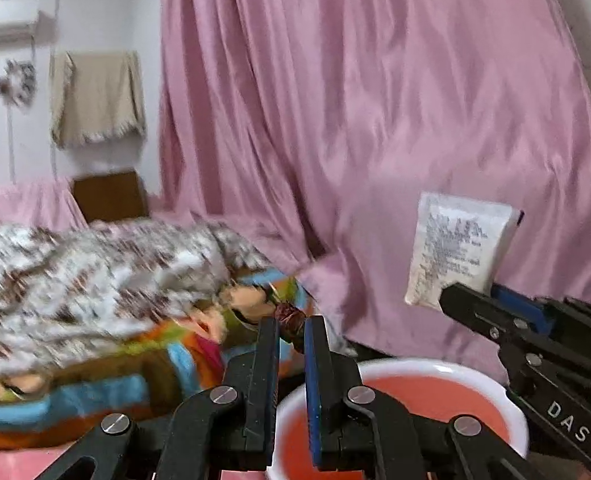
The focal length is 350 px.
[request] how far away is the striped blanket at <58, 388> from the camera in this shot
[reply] The depth is 0.493 metres.
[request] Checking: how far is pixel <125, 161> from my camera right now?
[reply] Depth: 2.454 metres.
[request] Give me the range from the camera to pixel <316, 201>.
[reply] The camera is 1.152 metres from pixel <316, 201>.
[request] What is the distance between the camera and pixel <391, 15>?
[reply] That's 0.692 metres.
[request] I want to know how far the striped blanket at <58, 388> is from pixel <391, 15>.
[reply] Estimated: 1.075 metres.
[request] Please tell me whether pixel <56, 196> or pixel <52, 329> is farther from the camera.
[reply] Pixel <56, 196> is the farther one.
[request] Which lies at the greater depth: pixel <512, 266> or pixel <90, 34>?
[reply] Looks like pixel <90, 34>.
